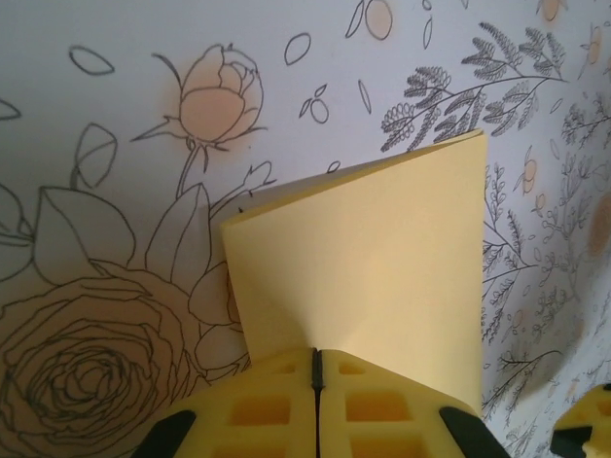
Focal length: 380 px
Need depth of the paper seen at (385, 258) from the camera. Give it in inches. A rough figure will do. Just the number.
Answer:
4
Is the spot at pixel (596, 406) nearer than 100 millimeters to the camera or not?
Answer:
no
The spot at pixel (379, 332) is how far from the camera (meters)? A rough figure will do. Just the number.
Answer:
0.11
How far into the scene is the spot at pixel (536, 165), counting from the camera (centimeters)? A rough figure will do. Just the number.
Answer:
15
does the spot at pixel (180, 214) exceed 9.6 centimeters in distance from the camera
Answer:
no
